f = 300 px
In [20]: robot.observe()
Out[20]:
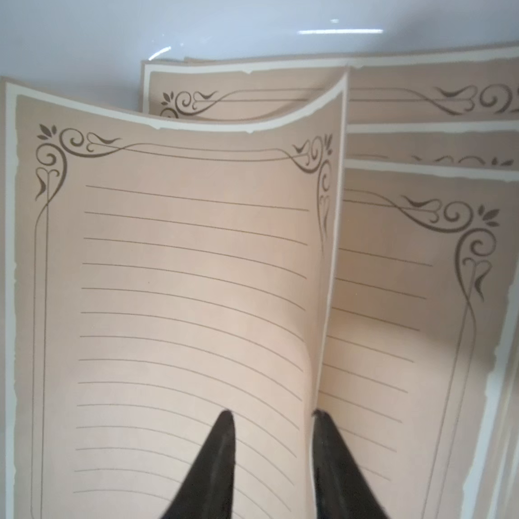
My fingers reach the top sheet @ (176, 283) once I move 2.0 inches to the left, 0.2 inches up and 2.8 inches forward.
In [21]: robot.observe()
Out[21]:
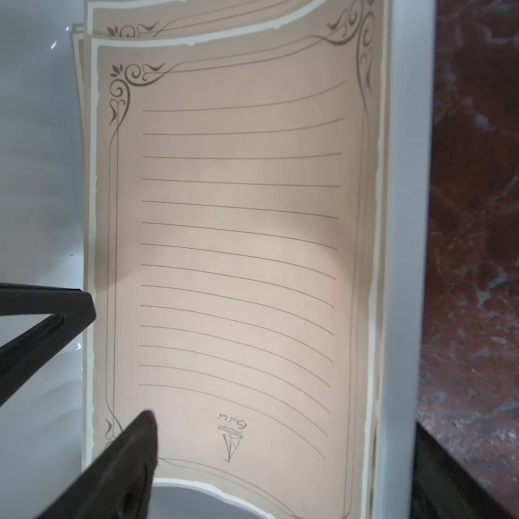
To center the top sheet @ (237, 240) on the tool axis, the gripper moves 0.8 inches to the left and 0.8 inches up.
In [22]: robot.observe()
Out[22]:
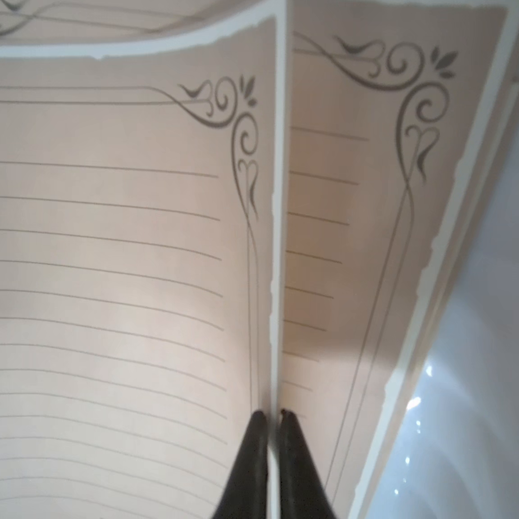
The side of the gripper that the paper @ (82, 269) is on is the left.
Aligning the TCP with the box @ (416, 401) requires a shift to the right.
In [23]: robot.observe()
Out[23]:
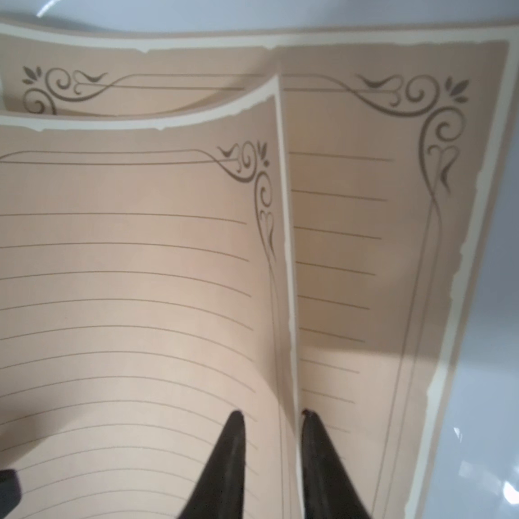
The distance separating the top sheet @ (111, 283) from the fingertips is 3.2 inches.
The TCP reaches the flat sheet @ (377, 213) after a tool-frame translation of 1.3 inches to the right, 2.1 inches up and 1.3 inches forward.
